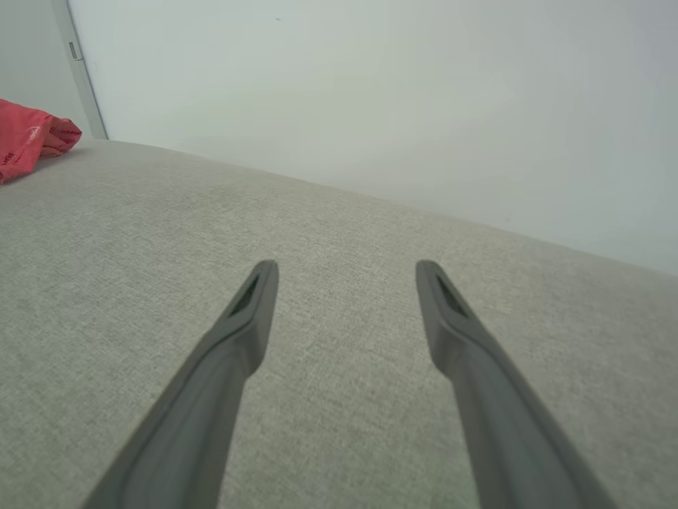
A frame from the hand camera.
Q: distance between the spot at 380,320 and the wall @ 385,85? They're about 40 cm apart.
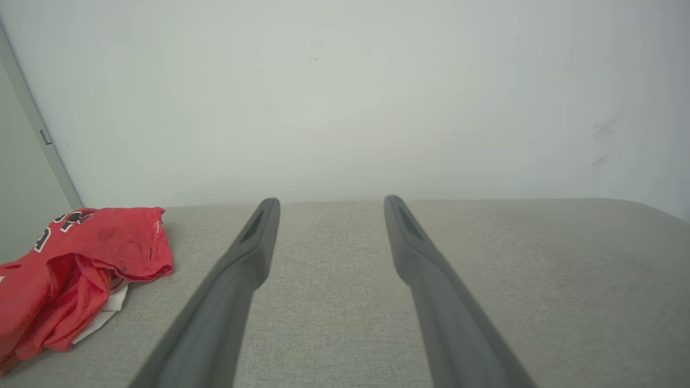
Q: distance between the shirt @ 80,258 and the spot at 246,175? They're about 42 cm apart.
